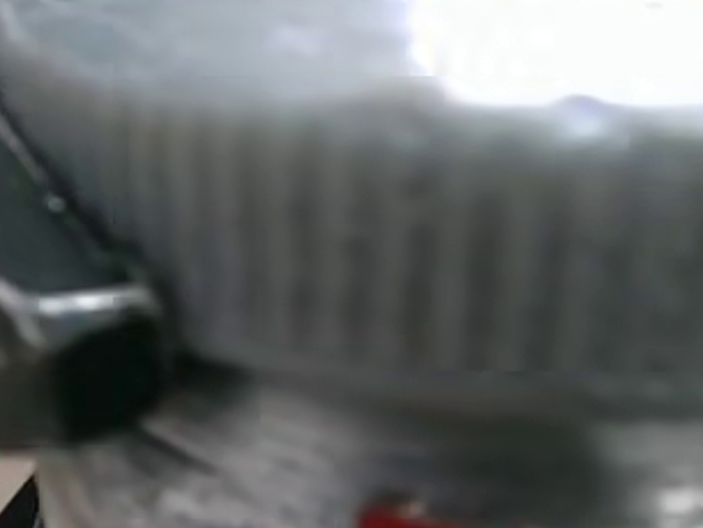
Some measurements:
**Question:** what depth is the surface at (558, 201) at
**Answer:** ~49 millimetres

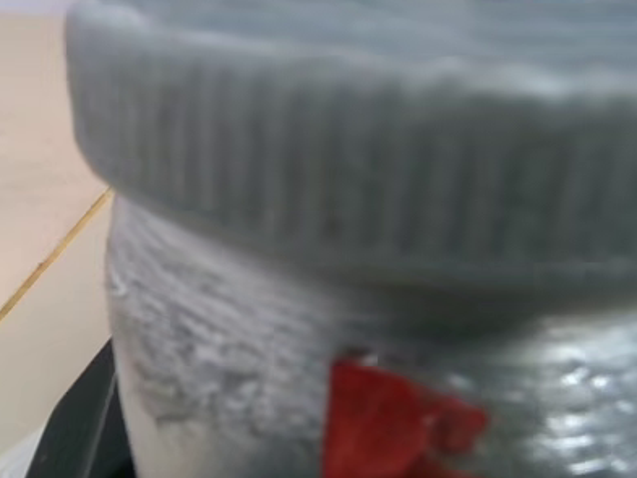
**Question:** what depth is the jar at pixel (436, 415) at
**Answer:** ~60 millimetres

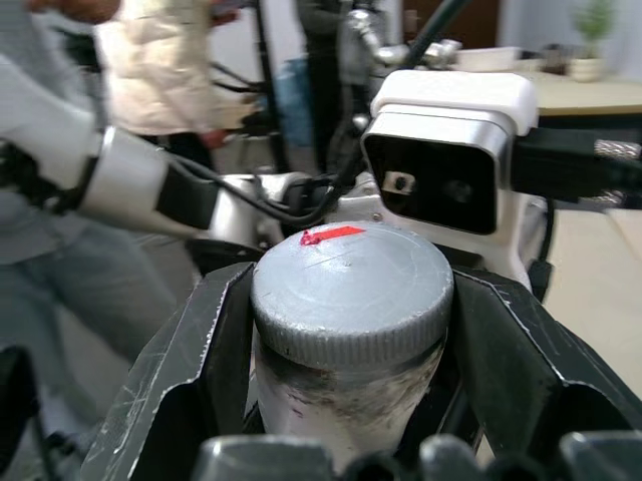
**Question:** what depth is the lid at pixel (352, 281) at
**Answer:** ~88 millimetres

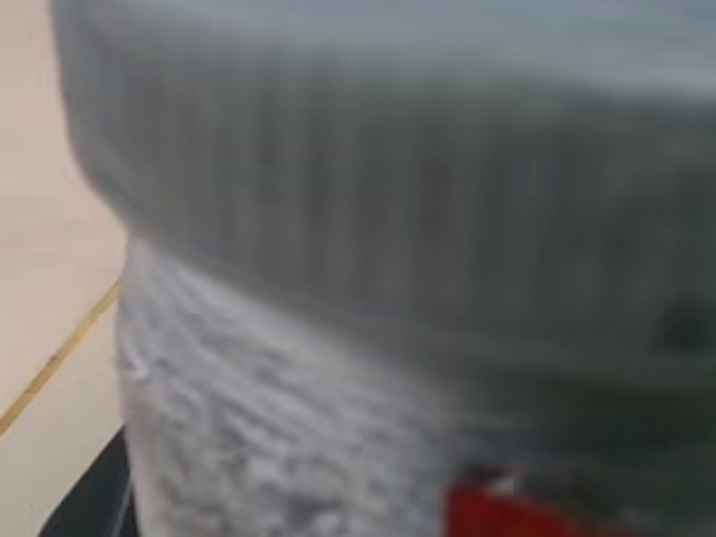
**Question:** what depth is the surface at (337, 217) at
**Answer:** ~65 millimetres

